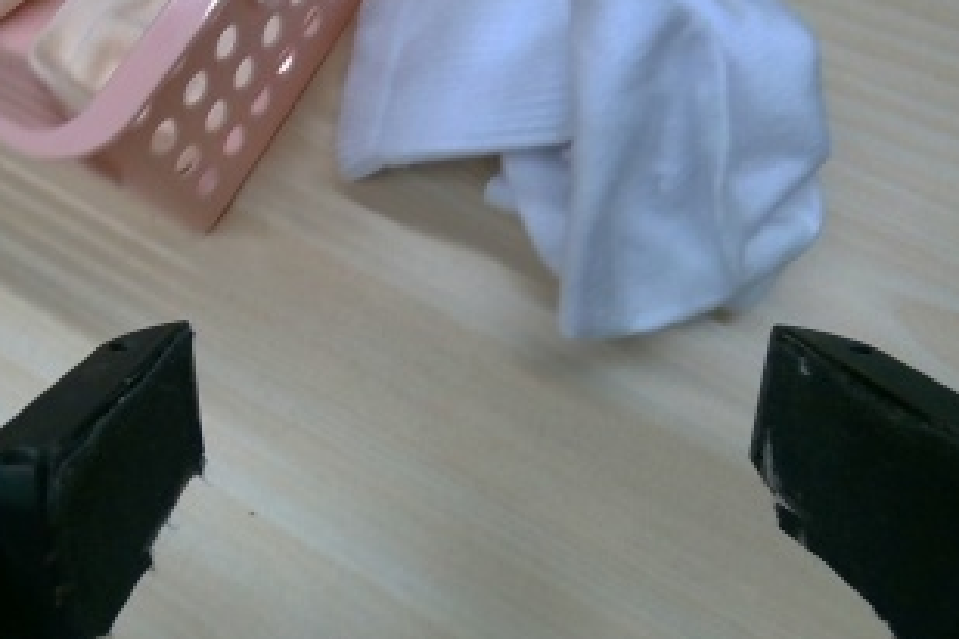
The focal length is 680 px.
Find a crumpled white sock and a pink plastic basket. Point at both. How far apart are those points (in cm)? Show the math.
Crumpled white sock: at (643, 128), depth ≈ 16.5 cm
Pink plastic basket: at (225, 88), depth ≈ 18.4 cm
Offset across the image ≈ 10.9 cm
Depth offset = 18.4 - 16.5 = 1.9 cm
Distance = sqrt(offset across the image^2 + depth offset^2) = sqrt(10.9^2 + 1.9^2) = 11.1 cm
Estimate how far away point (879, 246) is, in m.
0.200
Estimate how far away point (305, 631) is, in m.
0.194
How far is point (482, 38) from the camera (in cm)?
19.1
